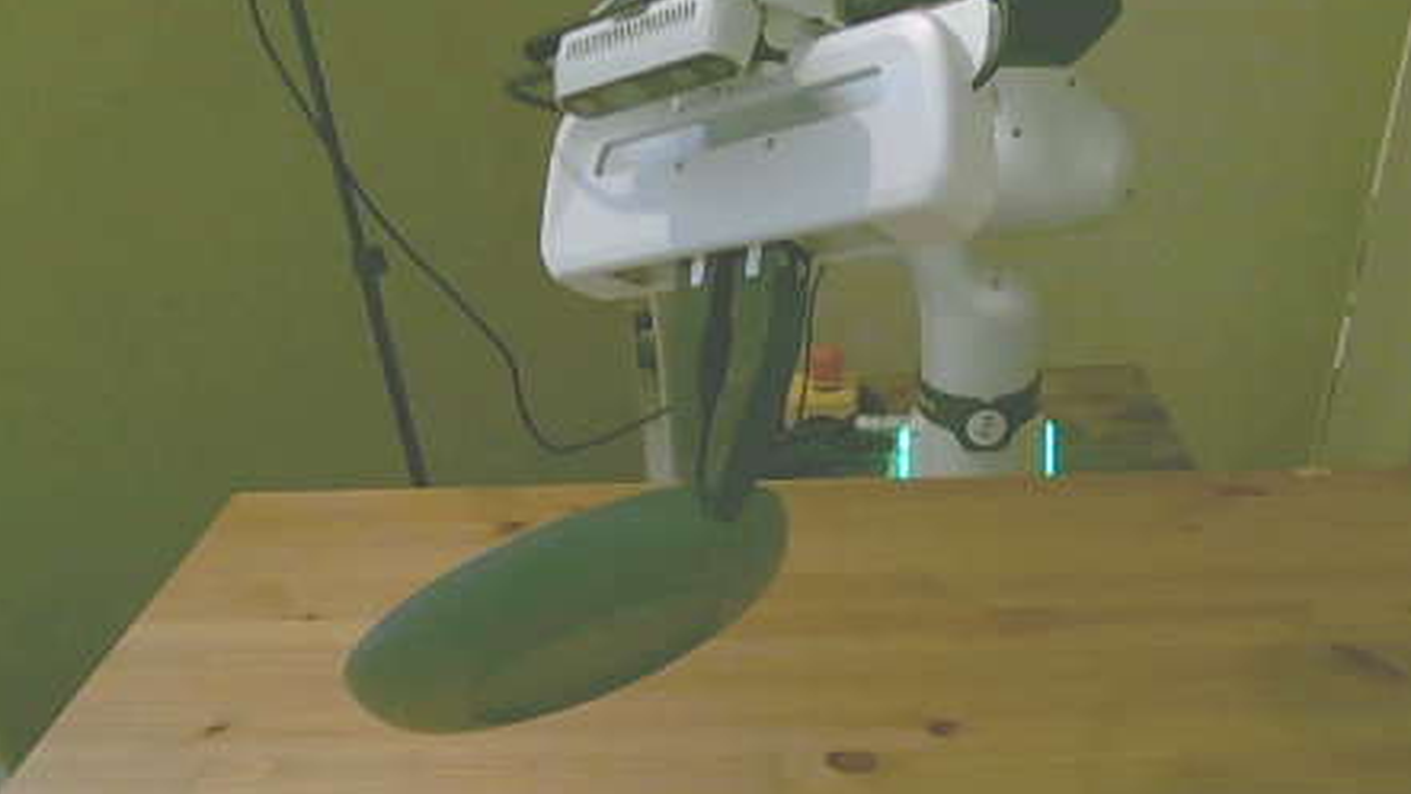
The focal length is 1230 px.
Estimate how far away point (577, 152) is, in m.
0.508
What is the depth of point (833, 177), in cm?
42.5
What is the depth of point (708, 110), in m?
0.471
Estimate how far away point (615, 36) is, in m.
0.482
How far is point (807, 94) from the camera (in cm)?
44.2
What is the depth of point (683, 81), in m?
0.468
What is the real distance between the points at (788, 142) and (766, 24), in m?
0.048
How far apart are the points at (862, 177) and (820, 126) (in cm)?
3.1
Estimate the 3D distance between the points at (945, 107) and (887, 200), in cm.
3.4
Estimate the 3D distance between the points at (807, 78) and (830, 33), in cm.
1.7
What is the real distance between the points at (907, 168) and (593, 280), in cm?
17.4
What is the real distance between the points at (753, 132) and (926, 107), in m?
0.075
